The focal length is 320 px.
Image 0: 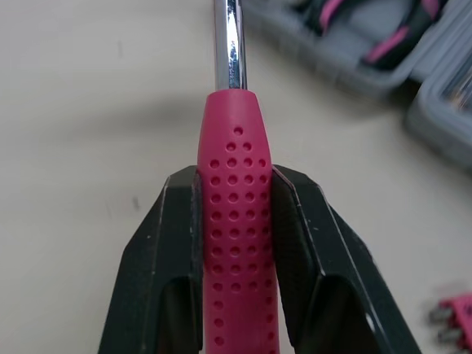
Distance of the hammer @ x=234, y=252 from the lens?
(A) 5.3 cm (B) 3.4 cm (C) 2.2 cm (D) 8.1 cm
D
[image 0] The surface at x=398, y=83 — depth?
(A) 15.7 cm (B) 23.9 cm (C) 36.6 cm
A
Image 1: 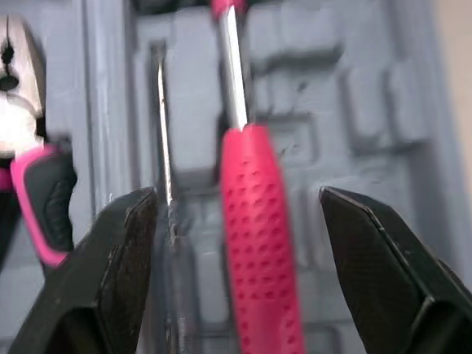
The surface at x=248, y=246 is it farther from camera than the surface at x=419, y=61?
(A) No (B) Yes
A
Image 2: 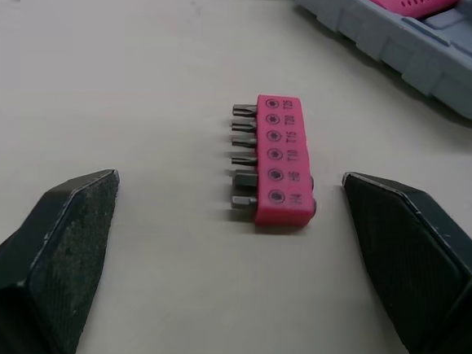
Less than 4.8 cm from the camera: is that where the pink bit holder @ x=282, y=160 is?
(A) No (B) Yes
A
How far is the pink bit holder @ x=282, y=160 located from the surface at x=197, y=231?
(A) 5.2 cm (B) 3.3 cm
B
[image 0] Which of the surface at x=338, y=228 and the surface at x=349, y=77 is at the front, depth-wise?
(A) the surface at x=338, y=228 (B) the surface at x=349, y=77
A
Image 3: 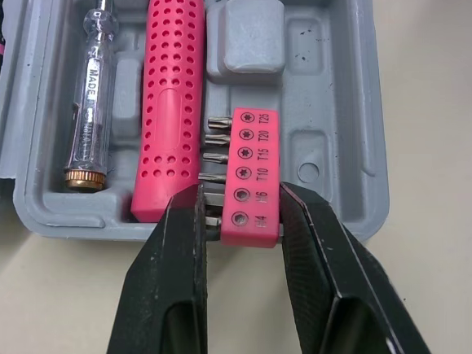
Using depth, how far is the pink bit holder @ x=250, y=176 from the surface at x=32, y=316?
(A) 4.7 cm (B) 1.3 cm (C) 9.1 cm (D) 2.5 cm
C
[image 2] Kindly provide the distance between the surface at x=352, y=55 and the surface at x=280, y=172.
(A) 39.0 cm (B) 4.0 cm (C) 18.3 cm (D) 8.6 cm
D
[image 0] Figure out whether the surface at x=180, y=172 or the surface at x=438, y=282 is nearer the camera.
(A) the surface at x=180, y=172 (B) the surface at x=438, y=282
A
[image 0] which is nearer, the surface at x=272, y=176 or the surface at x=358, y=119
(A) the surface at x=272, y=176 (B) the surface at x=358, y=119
A
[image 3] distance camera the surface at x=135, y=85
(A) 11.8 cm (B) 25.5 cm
A
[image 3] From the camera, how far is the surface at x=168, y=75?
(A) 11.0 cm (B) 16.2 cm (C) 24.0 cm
A
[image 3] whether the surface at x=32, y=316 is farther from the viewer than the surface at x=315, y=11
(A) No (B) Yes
A
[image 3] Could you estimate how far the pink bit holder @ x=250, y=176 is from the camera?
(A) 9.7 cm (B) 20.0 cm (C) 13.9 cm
A
